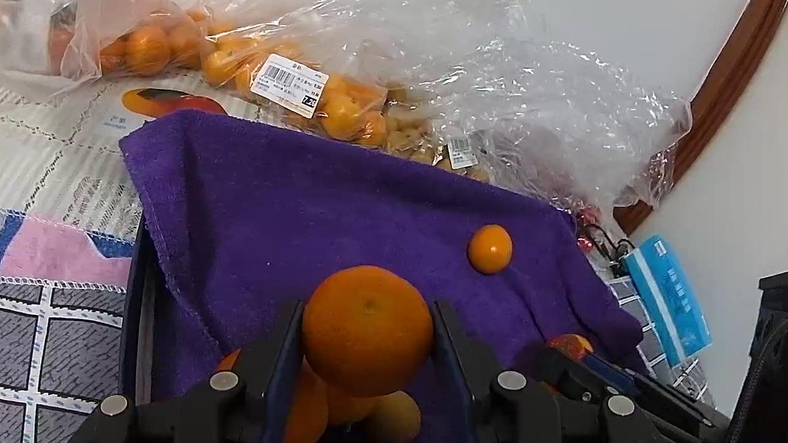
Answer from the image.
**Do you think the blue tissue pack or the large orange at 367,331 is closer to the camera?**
Between the blue tissue pack and the large orange at 367,331, the lens is nearest to the large orange.

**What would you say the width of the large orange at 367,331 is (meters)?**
Side to side, the width of the large orange at 367,331 is about 0.037 meters.

